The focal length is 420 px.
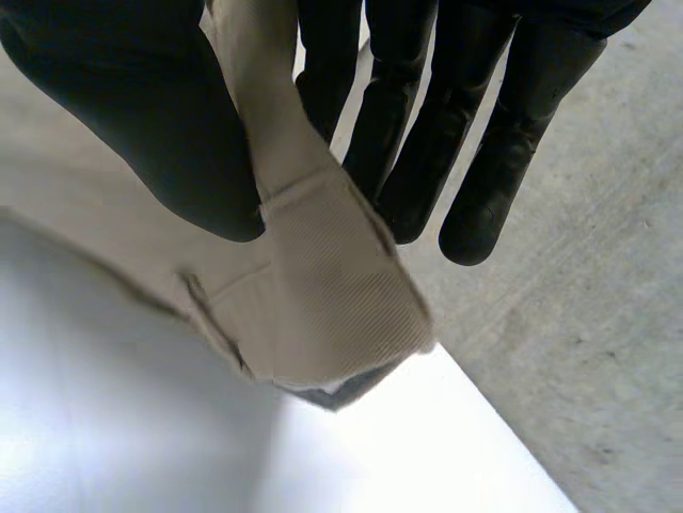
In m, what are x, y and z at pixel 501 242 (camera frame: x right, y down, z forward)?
(0.250, -0.017, 0.642)

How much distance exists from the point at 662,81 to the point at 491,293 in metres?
0.35

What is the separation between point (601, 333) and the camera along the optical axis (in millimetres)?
543

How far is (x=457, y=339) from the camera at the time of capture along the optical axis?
26.02 inches

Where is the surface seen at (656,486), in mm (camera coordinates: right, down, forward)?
(371, 272, 486)

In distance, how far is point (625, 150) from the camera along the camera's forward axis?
1.827 ft

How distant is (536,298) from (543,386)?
0.395ft

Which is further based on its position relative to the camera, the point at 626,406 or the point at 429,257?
the point at 429,257

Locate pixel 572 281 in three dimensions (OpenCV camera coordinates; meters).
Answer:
(0.322, 0.039, 0.573)

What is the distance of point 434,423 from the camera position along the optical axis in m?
0.48

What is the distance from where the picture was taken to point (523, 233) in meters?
0.62

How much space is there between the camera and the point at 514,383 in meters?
0.60

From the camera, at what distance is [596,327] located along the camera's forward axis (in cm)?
54.7

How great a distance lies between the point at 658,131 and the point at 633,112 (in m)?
0.04

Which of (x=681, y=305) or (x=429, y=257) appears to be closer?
(x=681, y=305)

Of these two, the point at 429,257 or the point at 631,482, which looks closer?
the point at 631,482

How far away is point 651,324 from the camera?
0.51 meters

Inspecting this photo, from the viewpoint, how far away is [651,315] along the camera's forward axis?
1.683 ft

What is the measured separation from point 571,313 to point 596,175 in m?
0.19

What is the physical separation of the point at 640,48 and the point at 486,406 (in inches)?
20.90

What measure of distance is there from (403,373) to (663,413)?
0.31 meters
